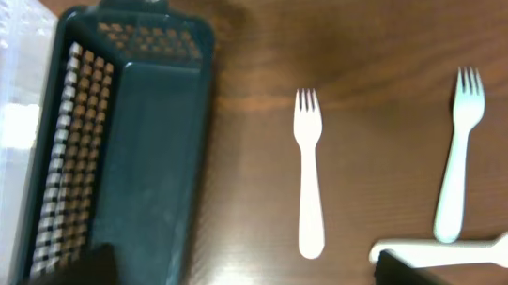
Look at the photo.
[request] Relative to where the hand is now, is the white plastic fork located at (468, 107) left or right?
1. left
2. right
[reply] 2.
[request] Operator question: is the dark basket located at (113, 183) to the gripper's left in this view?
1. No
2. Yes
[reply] 2.
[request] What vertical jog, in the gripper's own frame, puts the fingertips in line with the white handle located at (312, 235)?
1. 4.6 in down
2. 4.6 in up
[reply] 1.
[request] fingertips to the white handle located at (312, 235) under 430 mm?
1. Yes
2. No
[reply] 1.
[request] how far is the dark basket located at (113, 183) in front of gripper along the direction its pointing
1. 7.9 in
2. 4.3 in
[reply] 1.
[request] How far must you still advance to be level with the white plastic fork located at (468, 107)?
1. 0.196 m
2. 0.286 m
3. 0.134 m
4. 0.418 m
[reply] 1.
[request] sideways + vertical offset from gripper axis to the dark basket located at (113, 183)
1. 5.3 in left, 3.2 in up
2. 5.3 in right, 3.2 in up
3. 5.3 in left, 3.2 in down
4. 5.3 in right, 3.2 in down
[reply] 3.
